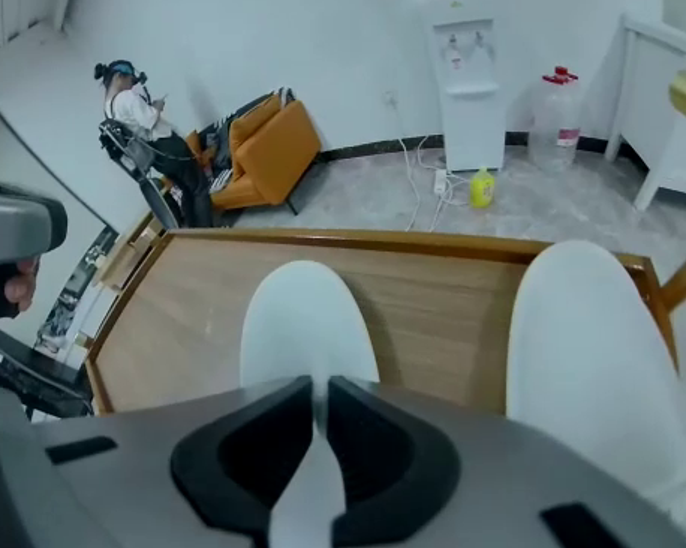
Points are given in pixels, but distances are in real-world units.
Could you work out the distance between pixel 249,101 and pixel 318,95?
The distance is about 56.6 cm.
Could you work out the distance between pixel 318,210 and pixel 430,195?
The distance is about 66.0 cm.
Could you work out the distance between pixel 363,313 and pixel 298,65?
The distance is about 158.5 cm.
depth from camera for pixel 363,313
It's about 16.8 cm away.
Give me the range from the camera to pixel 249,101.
Somewhere near 131.7 cm.
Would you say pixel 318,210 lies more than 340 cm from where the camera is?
No
